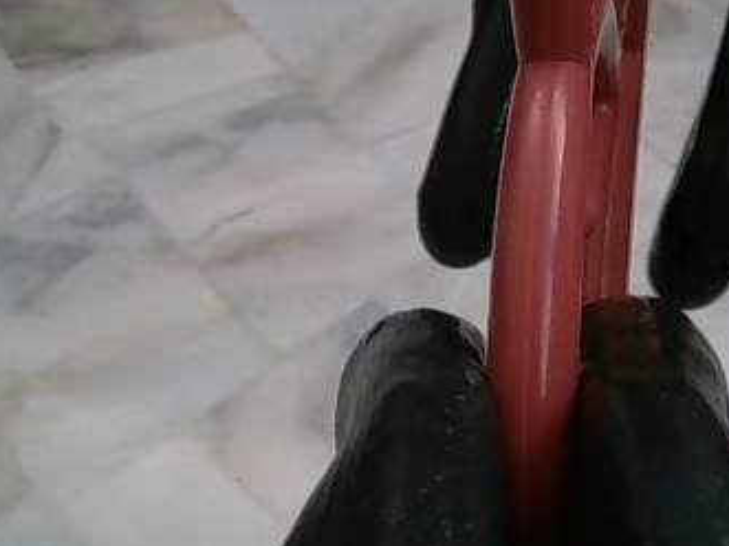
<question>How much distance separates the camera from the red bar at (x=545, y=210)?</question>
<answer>It's 82 mm away.</answer>
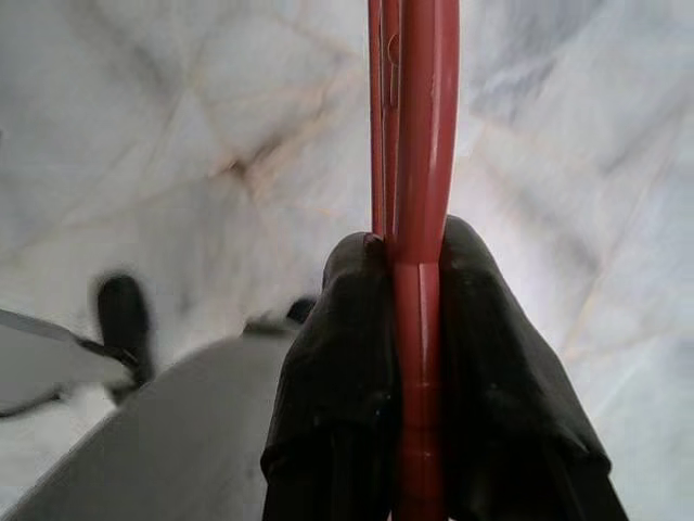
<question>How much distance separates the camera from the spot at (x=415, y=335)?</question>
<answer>It's 67 mm away.</answer>
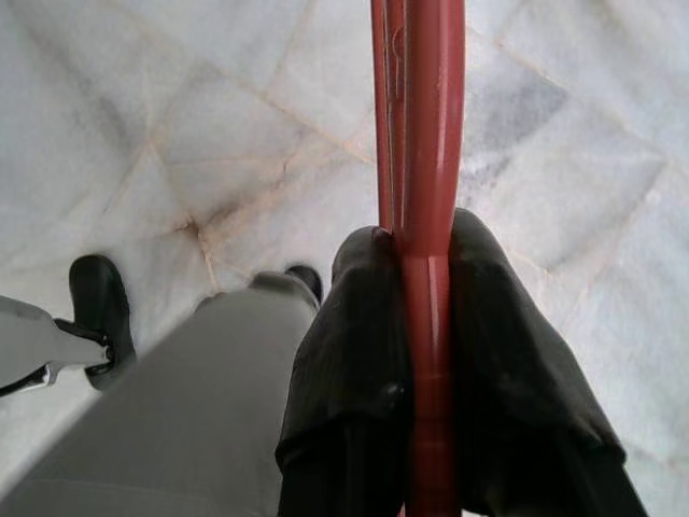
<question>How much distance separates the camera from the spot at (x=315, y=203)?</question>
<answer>It's 632 mm away.</answer>
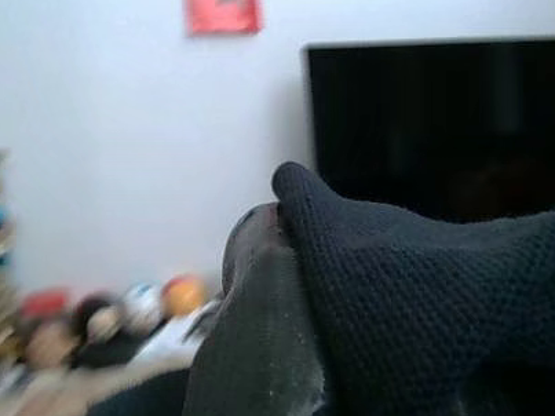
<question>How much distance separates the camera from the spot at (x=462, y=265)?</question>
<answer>It's 61 mm away.</answer>
